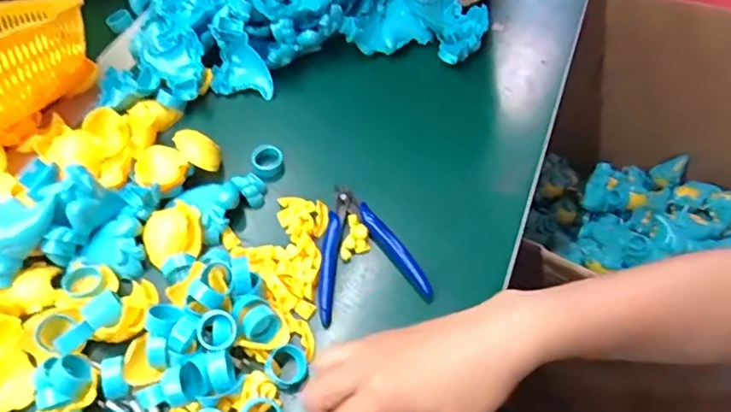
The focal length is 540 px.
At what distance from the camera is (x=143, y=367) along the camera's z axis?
35.5 cm

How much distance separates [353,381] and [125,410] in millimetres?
154

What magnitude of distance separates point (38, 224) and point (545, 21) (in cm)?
51.3

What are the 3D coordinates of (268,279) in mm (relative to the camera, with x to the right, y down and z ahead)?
(-69, 52, 389)

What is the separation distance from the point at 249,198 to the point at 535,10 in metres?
0.378

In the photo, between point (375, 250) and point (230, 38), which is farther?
point (230, 38)

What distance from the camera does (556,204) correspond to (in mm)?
924

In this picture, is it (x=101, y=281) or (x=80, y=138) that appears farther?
(x=80, y=138)

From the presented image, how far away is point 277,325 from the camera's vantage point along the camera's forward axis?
0.373 m

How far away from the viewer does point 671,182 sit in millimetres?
951

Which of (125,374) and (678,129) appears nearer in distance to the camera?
(125,374)

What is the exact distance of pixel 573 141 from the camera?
37.10 inches

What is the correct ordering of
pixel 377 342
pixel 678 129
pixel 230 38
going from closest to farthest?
pixel 377 342 < pixel 230 38 < pixel 678 129

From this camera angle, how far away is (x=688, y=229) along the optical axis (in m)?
0.812

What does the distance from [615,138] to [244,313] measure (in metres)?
0.884

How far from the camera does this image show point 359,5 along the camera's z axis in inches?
21.56

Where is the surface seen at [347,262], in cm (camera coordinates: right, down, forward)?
(-1.4, 4.3, 41.4)

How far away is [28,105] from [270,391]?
31.2cm

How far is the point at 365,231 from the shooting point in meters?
0.416

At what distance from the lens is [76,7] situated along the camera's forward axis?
484 mm

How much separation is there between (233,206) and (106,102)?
0.195m

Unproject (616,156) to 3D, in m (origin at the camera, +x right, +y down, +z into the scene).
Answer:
(0.497, -0.097, 1.074)

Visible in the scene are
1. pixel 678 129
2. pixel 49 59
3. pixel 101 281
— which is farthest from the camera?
pixel 678 129
